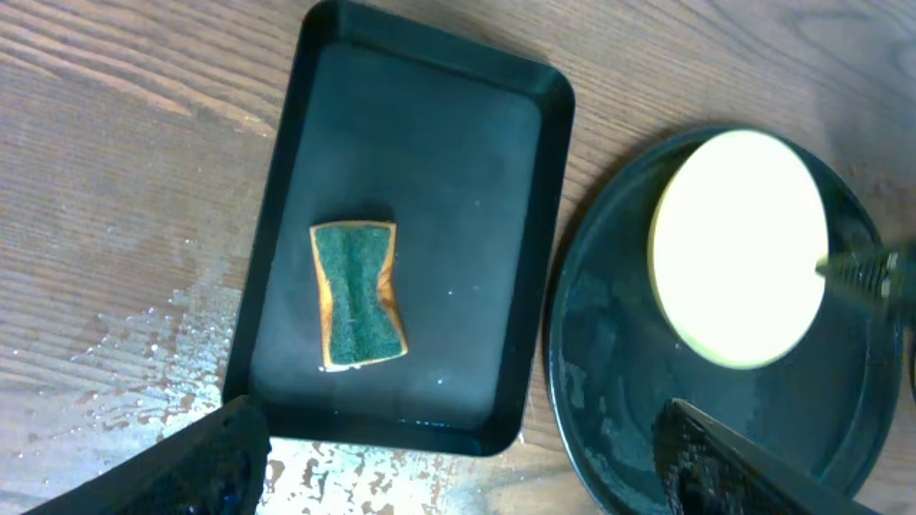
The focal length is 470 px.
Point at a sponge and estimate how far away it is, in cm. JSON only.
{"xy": [364, 341], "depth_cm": 29.3}
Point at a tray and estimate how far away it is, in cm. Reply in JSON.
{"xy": [427, 122], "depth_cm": 33.7}
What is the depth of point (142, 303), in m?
0.289
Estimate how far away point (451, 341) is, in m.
0.338
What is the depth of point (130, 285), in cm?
28.8
